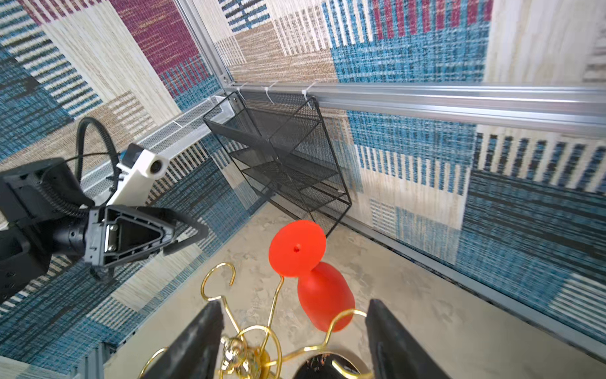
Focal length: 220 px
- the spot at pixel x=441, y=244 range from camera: 50.0 cm
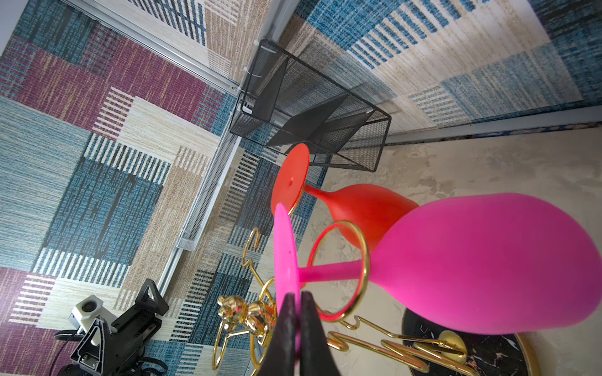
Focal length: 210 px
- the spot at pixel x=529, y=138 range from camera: 30.7 cm
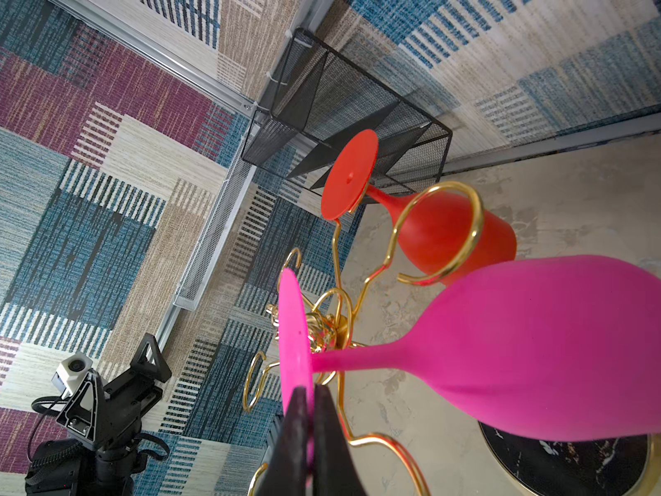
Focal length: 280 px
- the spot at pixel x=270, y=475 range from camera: 6.0 cm
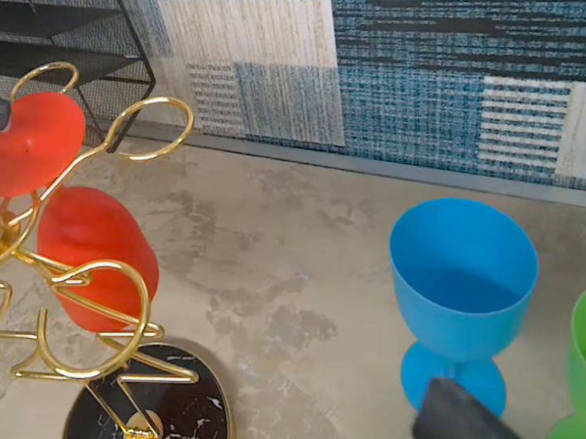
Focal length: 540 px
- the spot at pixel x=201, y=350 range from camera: 55.4 cm
